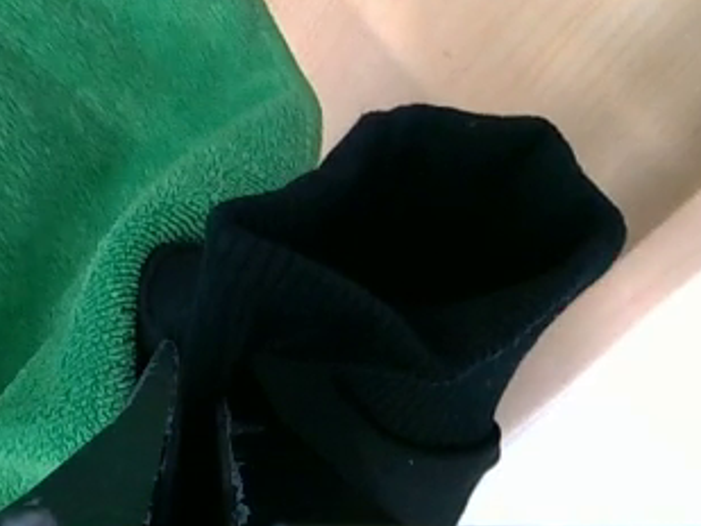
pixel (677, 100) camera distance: 11.1 inches
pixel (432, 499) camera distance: 6.4 inches
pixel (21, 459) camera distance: 5.5 inches
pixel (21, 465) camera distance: 5.5 inches
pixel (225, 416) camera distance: 4.2 inches
